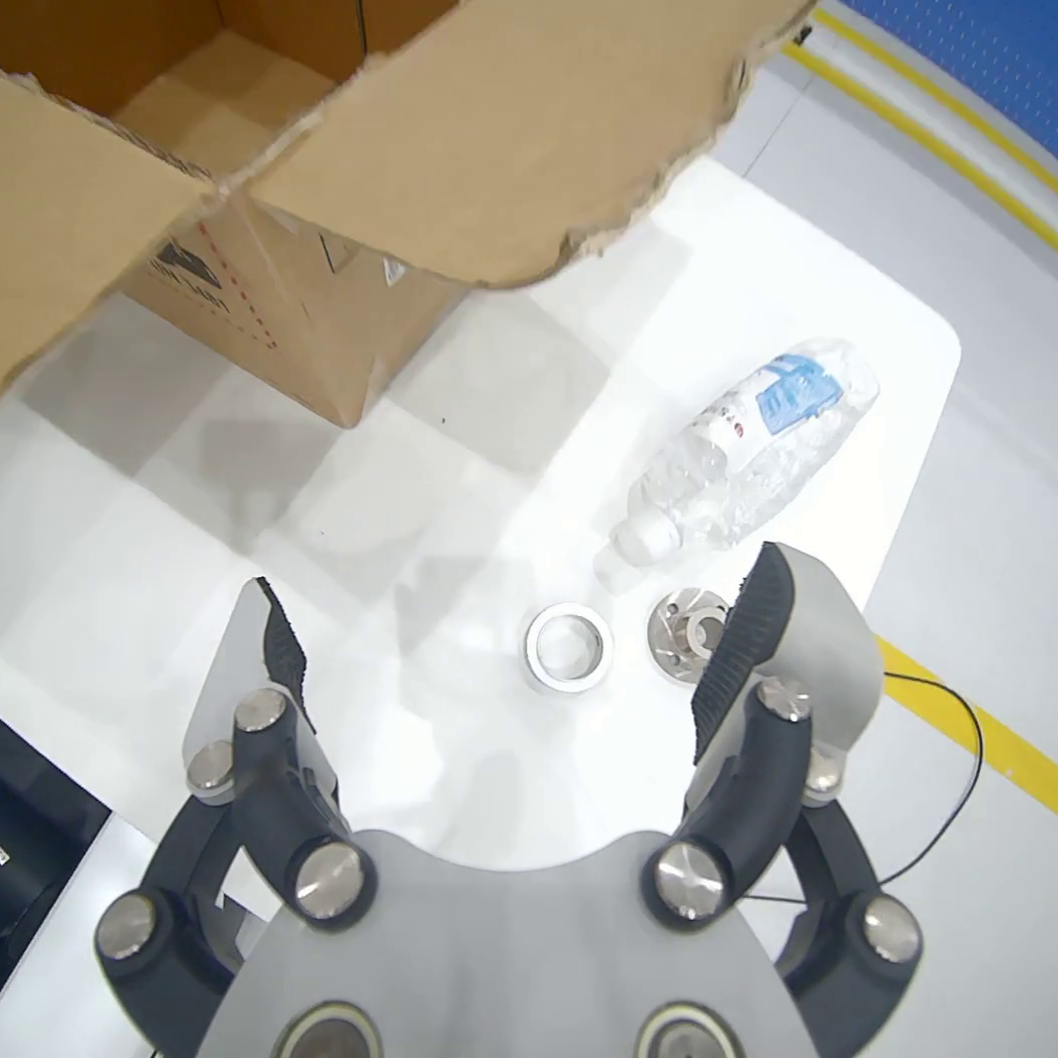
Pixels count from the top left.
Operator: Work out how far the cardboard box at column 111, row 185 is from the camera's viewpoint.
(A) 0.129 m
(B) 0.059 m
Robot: (A)
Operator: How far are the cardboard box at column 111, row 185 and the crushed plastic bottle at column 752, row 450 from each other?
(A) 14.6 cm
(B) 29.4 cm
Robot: (B)
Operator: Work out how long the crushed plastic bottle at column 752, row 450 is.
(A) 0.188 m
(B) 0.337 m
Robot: (A)
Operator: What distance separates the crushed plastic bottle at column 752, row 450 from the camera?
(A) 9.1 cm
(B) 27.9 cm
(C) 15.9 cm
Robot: (B)
